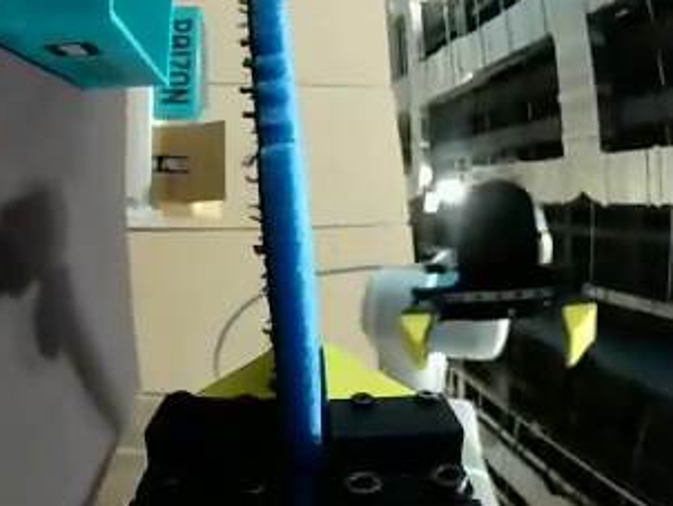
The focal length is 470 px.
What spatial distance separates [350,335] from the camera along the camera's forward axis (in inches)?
91.63

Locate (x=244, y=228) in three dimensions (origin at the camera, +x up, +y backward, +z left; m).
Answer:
(0.115, -2.276, 0.451)

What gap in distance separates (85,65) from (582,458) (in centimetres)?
674.3

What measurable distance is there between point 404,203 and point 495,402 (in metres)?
5.614

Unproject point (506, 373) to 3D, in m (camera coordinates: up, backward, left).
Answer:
(-1.903, -6.726, -2.576)

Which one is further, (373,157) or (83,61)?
(373,157)

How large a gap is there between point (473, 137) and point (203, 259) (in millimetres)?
5703

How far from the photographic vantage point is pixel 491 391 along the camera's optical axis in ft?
23.031

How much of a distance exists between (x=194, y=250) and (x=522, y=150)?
519.4 centimetres

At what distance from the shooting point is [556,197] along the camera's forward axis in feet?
18.364

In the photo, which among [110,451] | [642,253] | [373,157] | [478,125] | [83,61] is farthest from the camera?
[478,125]

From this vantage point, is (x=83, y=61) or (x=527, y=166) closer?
(x=83, y=61)

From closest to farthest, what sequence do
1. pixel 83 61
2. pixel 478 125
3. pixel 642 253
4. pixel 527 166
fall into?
pixel 83 61 → pixel 642 253 → pixel 527 166 → pixel 478 125

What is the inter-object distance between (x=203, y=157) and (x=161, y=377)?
1.207 metres

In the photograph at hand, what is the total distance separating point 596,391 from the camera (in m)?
5.144

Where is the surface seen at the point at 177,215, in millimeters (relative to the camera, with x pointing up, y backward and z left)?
(128, -1663, 585)

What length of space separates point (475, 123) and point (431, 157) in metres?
1.126

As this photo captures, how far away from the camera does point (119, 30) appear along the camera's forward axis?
0.347 metres

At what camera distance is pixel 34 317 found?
0.470 meters

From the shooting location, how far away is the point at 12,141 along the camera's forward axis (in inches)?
15.73

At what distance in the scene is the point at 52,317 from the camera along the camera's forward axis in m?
0.526

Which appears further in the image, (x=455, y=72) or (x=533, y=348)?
(x=455, y=72)

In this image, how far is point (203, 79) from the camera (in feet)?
5.174
